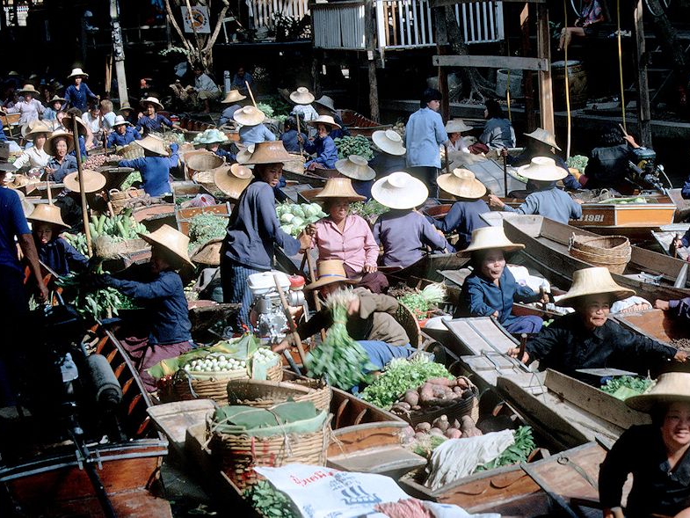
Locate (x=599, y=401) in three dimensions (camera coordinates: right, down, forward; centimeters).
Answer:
(174, 97, 612)

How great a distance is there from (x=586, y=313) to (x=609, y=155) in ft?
22.2

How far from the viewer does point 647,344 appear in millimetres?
6536

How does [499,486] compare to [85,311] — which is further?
[85,311]

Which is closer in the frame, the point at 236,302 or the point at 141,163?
the point at 236,302

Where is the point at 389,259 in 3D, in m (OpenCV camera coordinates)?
(0.49, 0.01, 9.80)

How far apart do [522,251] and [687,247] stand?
5.84 feet

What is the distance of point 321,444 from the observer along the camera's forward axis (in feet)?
17.3

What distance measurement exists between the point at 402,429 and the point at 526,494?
1.04 meters

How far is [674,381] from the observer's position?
4.43 metres

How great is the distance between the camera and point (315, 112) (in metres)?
18.9

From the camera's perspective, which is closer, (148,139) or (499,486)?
(499,486)

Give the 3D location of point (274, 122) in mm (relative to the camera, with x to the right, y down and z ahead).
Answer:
(-1626, -3151, 20780)

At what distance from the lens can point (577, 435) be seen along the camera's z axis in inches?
216

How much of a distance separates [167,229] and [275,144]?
2.87 m

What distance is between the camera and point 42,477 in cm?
480

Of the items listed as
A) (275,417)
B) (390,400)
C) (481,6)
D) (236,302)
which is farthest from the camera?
(481,6)

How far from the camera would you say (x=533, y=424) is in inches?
235

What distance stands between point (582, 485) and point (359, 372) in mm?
2104

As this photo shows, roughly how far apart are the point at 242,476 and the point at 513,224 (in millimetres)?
6010

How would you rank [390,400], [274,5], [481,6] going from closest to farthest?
[390,400], [481,6], [274,5]

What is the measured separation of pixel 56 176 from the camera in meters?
14.8

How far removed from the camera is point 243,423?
5.23 m
